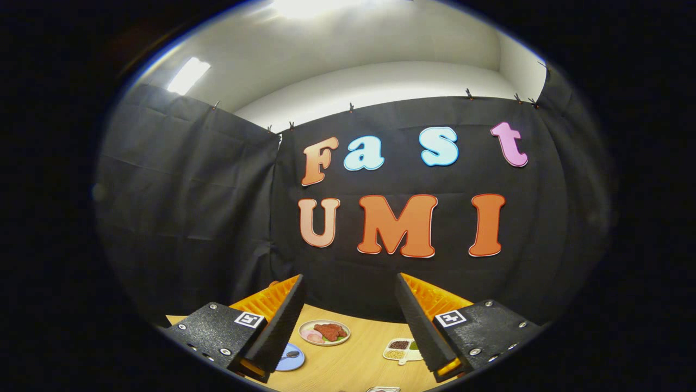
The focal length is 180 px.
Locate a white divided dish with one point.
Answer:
(401, 350)

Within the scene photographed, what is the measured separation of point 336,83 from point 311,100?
1.043ft

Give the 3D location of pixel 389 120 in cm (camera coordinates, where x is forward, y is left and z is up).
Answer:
(84.5, -19.8, 51.0)

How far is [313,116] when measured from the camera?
1292mm

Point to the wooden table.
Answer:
(353,365)

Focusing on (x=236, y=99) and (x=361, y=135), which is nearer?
(x=361, y=135)

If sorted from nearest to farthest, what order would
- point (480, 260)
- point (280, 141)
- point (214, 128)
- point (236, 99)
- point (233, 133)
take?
point (480, 260) < point (214, 128) < point (233, 133) < point (280, 141) < point (236, 99)

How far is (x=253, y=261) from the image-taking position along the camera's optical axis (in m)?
0.946

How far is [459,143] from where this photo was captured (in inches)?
26.39

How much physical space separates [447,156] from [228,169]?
47.60 inches

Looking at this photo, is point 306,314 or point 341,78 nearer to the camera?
point 306,314

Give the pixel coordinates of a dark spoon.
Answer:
(290,355)

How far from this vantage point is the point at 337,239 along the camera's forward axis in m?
0.873

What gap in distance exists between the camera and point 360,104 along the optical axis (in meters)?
1.077

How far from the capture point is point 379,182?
0.819 m

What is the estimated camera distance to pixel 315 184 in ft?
3.261

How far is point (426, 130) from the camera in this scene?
0.748 m

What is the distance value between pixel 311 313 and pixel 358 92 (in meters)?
1.755

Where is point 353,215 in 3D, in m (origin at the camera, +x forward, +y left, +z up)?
(0.851, -0.005, -0.070)

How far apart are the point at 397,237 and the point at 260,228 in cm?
84.8
